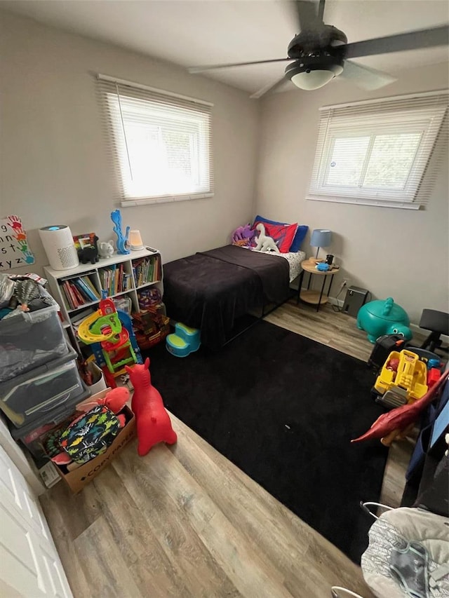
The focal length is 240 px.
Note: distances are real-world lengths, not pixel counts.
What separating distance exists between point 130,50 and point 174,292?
1988 mm

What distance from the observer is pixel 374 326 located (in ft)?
7.76

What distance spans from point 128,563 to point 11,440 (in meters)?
0.78

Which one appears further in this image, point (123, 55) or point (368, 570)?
point (123, 55)

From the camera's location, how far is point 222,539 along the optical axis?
45.1 inches

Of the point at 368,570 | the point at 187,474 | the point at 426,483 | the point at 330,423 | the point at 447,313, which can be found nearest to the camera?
the point at 368,570

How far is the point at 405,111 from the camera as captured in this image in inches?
87.9

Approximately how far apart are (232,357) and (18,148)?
224cm

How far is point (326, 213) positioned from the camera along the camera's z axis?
116 inches

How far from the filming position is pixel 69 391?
146cm

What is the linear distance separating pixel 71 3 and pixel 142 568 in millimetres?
2902

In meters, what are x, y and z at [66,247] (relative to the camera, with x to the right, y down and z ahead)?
(-1.17, -0.39, 1.81)

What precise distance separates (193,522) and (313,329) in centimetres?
205

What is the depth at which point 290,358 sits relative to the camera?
227 cm

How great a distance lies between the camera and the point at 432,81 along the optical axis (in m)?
2.08

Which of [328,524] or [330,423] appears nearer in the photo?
[328,524]

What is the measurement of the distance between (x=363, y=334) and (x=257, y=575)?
226 cm

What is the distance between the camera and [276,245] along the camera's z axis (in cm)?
319

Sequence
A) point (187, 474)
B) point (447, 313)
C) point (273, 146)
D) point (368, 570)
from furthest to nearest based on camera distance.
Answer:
point (273, 146), point (447, 313), point (187, 474), point (368, 570)

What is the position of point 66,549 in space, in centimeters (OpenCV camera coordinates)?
(-72, 115, 111)

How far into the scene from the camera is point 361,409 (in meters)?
1.80

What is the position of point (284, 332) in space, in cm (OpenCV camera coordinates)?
(65, 36, 263)

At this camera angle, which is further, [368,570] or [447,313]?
[447,313]
